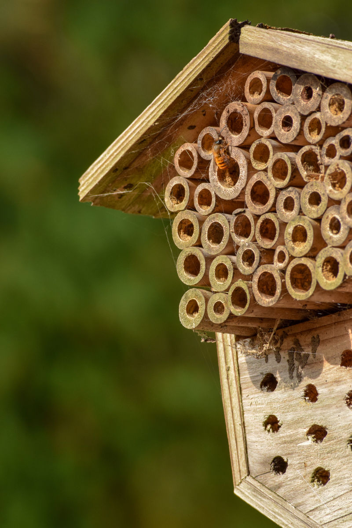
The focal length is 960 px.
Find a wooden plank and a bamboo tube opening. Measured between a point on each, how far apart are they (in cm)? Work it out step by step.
Wooden plank: at (232, 405), depth ≈ 37.5 cm
Bamboo tube opening: at (330, 267), depth ≈ 29.9 cm
Gap across the image ≈ 6.0 cm
Depth gap = 37.5 − 29.9 = 7.6 cm
Distance = √(gap across the image² + depth gap²) = √(6.0² + 7.6²) = 9.7 cm
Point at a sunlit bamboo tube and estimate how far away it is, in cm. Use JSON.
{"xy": [254, 309], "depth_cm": 32.3}
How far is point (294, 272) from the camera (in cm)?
31.0
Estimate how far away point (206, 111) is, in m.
0.35
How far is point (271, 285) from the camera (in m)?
0.32
